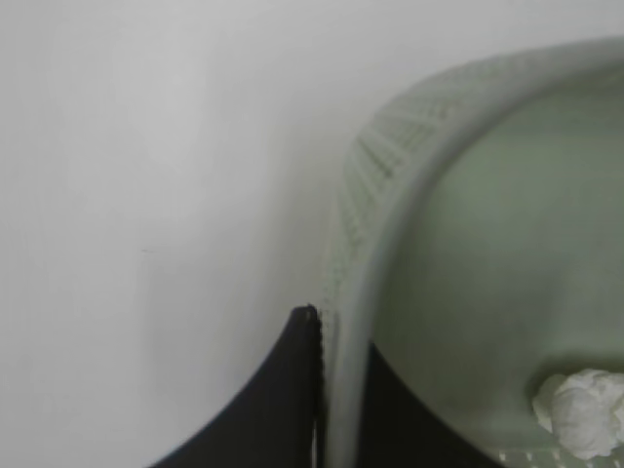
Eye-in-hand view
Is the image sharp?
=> No, it is rather soft, and the container's rim and the dark gripper parts are blurry.
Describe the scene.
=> A pale grey-green container with a rounded rim and ribbed outer side stands on a plain, light surface. A crumpled white object lies inside it near the lower right, cut off by the edge of the photo. Dark gripper parts show at the bottom, on both sides of the container's wall.
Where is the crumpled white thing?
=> It is inside the pale green container.
From the camera's viewpoint, is the surface at [307, 348] closer in than the surface at [56, 367]? Return a boolean.
=> true
